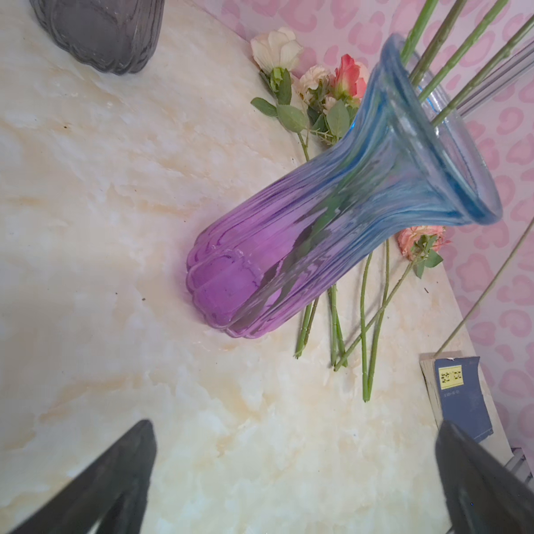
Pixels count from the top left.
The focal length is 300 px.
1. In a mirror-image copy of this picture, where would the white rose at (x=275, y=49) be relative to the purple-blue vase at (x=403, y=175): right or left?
Right.
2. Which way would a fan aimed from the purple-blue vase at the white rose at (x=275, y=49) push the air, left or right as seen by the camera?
Left.
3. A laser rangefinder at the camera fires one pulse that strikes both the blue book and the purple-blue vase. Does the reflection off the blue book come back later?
Yes.
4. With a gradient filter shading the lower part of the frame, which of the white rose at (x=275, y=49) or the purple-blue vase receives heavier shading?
The purple-blue vase.
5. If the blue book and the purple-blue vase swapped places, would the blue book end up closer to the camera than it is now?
Yes.
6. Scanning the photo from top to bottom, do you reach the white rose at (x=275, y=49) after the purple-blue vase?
No.
